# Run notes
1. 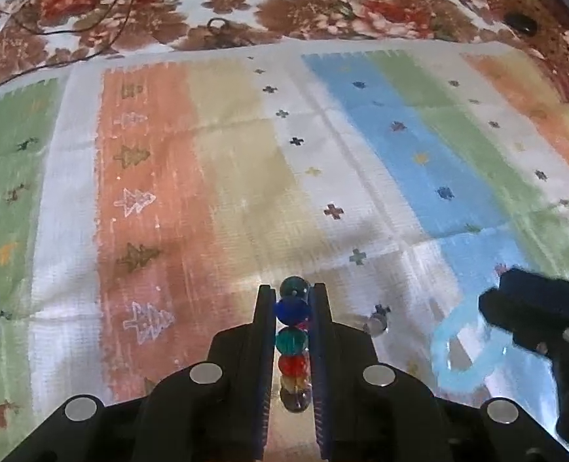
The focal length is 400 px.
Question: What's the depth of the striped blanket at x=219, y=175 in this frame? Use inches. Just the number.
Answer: 16.6

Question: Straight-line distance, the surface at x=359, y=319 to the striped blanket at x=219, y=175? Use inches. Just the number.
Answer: 8.3

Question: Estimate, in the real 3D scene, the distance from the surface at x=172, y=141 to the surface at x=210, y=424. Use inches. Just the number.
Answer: 16.5

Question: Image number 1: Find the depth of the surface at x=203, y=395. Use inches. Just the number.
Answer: 2.9

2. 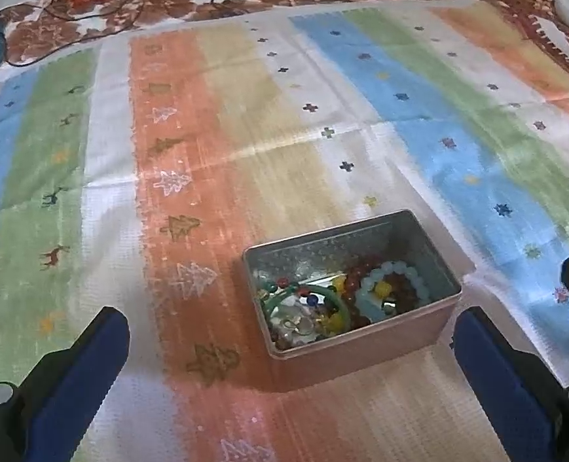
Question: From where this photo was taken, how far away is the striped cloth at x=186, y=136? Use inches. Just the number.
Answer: 18.9

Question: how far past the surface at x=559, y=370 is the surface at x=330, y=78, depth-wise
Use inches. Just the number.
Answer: 11.7

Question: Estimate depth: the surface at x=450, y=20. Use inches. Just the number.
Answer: 29.4

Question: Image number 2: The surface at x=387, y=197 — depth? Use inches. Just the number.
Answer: 16.2

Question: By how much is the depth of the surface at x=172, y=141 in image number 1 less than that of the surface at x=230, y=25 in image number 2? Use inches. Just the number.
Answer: 9.8

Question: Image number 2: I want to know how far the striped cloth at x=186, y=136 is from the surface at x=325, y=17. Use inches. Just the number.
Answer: 17.6

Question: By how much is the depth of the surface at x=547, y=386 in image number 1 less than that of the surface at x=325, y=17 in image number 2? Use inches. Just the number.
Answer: 17.4

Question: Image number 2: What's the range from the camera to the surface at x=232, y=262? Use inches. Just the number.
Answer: 14.4

